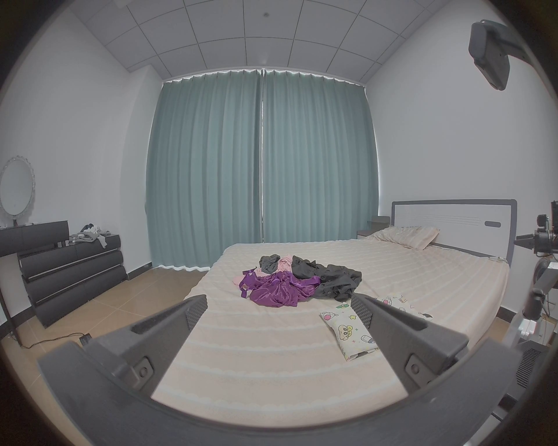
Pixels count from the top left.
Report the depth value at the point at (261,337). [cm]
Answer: 35.1 cm
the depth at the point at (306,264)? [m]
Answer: 0.717 m
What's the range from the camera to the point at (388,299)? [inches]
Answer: 15.9 in
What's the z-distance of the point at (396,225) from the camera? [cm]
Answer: 162.3 cm
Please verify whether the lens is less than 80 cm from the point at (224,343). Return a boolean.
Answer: true
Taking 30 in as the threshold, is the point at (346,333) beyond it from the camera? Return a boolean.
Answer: false
